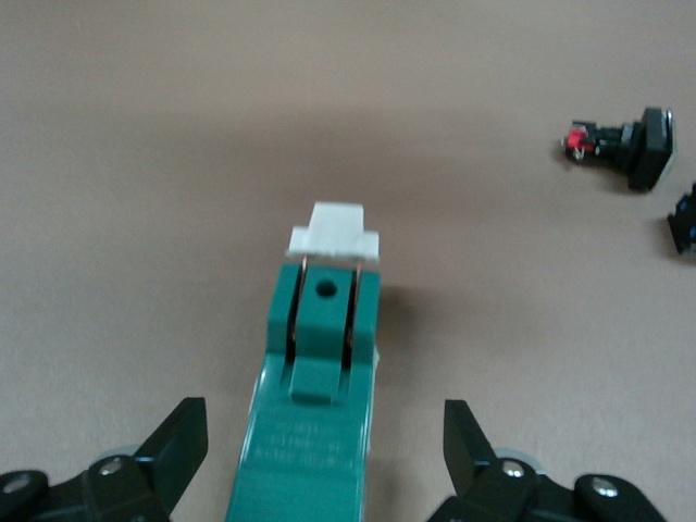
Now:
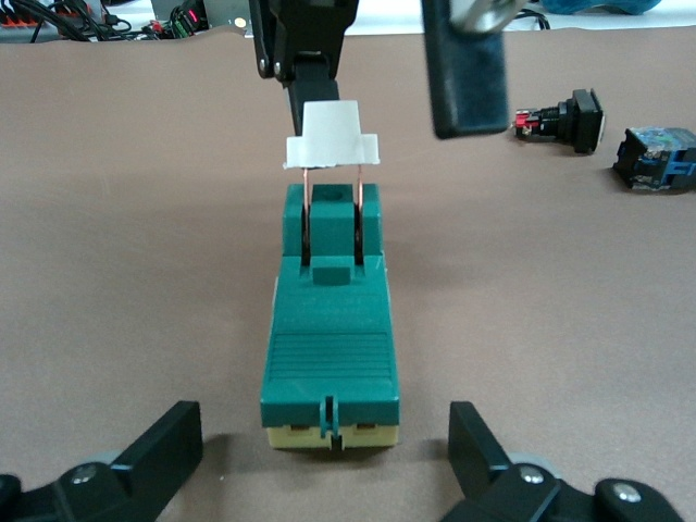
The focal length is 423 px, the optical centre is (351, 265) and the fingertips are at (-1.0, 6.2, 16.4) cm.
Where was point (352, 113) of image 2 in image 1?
[357, 215]
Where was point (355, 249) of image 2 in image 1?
[343, 351]
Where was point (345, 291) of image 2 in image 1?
[322, 416]
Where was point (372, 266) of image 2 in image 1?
[358, 382]
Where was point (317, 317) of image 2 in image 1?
[288, 447]
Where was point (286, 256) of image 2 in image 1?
[269, 353]
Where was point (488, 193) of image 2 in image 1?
[514, 240]
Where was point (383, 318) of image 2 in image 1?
[357, 455]
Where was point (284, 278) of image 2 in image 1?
[263, 385]
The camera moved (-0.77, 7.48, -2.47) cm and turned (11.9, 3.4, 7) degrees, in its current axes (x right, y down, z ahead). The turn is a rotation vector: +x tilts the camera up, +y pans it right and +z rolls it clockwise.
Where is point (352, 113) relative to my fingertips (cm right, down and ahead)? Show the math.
Match in image 1: (357, 215)
Lens distortion: small
Corrected for the turn = (357, 215) rotated by (-11.9, -3.4, -7) degrees = (331, 304)
Shift in y = 304 - 113 = 191 px
Pixels from centre = 304 - 265 = 39 px
Depth = (focal length * move down - pixels from centre * move ahead) / shift = (423 * 7.48 - 39 * (-2.47)) / 191 = (3164.04 - (-96.33)) / 191 = 3260.37 / 191 = 17.1 cm
Right of the camera = (x - centre x) * depth / focal length = (352 - 351) * 17.1 / 423 = 0.0 cm
Down from the camera = (y - centre y) * depth / focal length = (113 - 265) * 17.1 / 423 = -6.1 cm
From the fingertips = (right, down, depth) - fingertips = (0.0, -6.1, 17.1) - (-1.0, 6.2, 16.4) = (1.0, -12.3, 0.7) cm
If I closed now, would that point be between the fingertips? no
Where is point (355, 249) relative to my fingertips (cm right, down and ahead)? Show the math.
Match in image 1: (343, 351)
Lens distortion: small
Corrected for the turn = (343, 351) rotated by (-11.9, -3.4, -7) degrees = (333, 450)
Shift in y = 450 - 249 = 201 px
Pixels from centre = 450 - 265 = 185 px
Depth = (focal length * move down - pixels from centre * move ahead) / shift = (423 * 7.48 - 185 * (-2.47)) / 201 = (3164.04 - (-456.95)) / 201 = 3620.99 / 201 = 18.0 cm
Right of the camera = (x - centre x) * depth / focal length = (355 - 351) * 18.0 / 423 = 0.2 cm
Down from the camera = (y - centre y) * depth / focal length = (249 - 265) * 18.0 / 423 = -0.7 cm
From the fingertips = (right, down, depth) - fingertips = (0.2, -0.7, 18.0) - (-1.0, 6.2, 16.4) = (1.2, -6.9, 1.6) cm
If I closed now, would that point be between the fingertips? no
